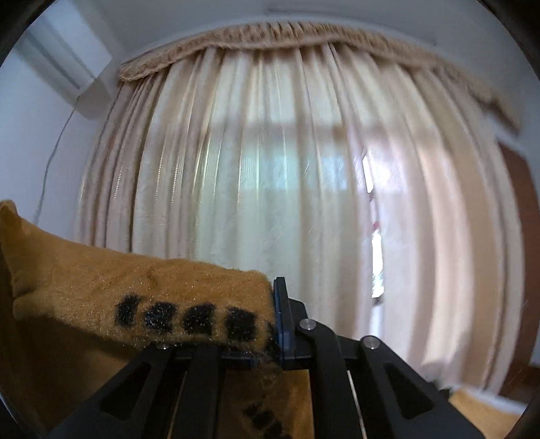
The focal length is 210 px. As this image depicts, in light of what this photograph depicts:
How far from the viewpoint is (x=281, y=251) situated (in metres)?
0.61

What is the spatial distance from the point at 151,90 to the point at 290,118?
708 mm

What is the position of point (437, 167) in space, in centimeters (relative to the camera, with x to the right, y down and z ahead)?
(60.2, -19.3, 54.9)

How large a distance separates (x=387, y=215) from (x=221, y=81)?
0.84m

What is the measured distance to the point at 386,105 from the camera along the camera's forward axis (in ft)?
2.14

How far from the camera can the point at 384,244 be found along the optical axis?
55.8 centimetres

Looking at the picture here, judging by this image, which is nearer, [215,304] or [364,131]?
[215,304]

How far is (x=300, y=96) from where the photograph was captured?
2.331 ft

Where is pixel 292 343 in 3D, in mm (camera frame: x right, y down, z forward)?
(8, 43, 63)

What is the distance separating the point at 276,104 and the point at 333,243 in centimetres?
55.7

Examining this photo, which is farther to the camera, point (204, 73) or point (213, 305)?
point (204, 73)

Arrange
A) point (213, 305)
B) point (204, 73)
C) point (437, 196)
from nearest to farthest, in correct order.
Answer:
point (213, 305) < point (437, 196) < point (204, 73)

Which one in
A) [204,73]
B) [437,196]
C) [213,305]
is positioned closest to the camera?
[213,305]

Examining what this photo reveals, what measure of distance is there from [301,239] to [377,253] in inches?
9.33

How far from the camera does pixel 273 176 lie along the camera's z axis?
661mm

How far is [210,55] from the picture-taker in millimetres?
762

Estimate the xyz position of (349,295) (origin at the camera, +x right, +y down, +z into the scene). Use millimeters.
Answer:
(235, 222, 556)

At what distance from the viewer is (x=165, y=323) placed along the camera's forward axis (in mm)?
62

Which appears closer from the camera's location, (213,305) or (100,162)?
(213,305)

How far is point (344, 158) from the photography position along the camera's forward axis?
0.65m

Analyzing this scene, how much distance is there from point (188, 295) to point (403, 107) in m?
0.94

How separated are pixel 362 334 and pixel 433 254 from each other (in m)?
0.34

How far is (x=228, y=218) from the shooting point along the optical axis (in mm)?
633
